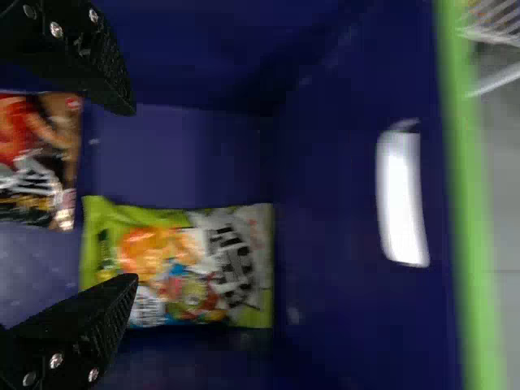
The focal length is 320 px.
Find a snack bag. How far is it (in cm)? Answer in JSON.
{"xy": [41, 134], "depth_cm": 35.2}
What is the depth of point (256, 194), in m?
0.437
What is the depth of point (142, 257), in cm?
36.5
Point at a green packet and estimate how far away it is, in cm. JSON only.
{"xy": [201, 262], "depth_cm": 38.2}
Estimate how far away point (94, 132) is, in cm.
40.5
